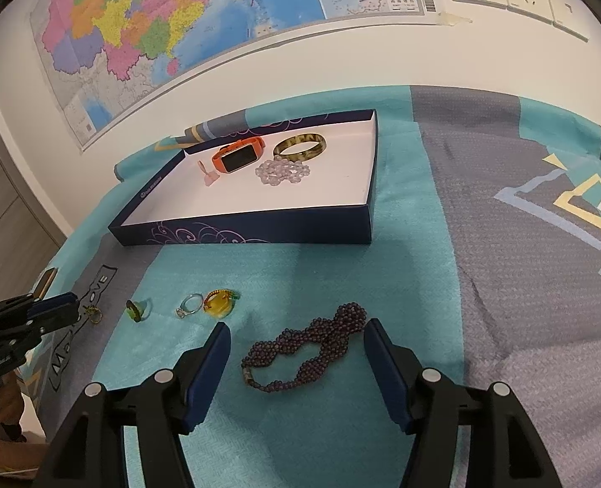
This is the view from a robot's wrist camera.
- Does the surface at 133,297 appear closer to the camera than the surface at 126,176 in this picture? Reply YES or NO.
- YES
- What's the distance from my viewpoint to the surface at 201,368 in centimetres?
- about 7.9 centimetres
- Work out which of the surface at 499,295 and the surface at 172,76 is closer to the camera.
- the surface at 499,295
- Give me the range from the camera to the surface at 338,461. [centimetres]
- about 7.9 centimetres
